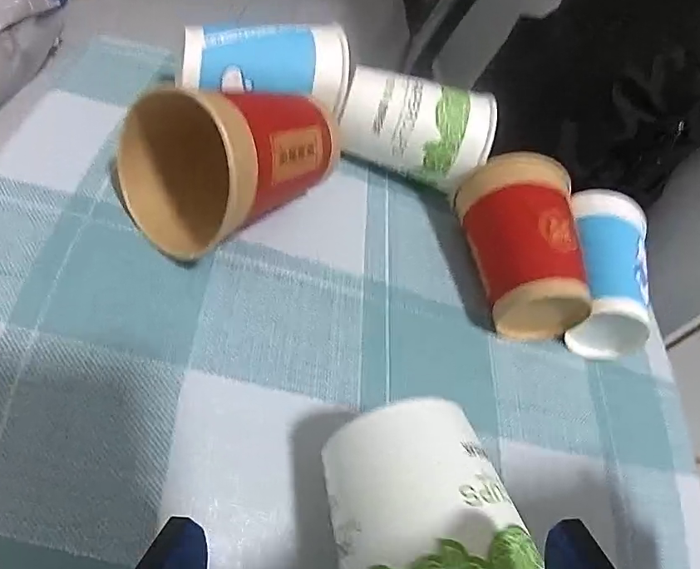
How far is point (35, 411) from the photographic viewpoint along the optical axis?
0.138m

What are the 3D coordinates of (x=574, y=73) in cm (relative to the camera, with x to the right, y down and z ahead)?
(21.0, -21.6, 43.6)

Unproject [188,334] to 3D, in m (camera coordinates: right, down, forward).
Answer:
(-0.059, 0.017, 0.179)

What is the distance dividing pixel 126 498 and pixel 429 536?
0.091 metres

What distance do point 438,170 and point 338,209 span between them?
0.058 meters

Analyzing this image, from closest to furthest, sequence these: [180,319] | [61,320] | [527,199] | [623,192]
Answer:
[61,320] < [180,319] < [527,199] < [623,192]

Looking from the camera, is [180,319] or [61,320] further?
[180,319]

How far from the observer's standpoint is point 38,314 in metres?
0.158

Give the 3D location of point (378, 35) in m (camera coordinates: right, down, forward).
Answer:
(0.078, -0.775, 1.446)

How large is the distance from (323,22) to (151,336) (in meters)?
1.427

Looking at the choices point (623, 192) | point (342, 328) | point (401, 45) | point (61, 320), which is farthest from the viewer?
point (401, 45)

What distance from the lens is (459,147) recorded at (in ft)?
0.847

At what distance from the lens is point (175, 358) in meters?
0.171

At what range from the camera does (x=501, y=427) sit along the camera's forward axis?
0.212m

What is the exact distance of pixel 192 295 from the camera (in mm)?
190

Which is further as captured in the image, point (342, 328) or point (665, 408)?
point (665, 408)

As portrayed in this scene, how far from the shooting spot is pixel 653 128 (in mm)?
396

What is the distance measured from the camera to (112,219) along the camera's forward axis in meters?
0.195

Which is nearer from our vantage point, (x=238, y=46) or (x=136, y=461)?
(x=136, y=461)

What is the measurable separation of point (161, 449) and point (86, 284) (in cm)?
7.0

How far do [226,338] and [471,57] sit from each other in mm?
1047

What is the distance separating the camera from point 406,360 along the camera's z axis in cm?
21.3
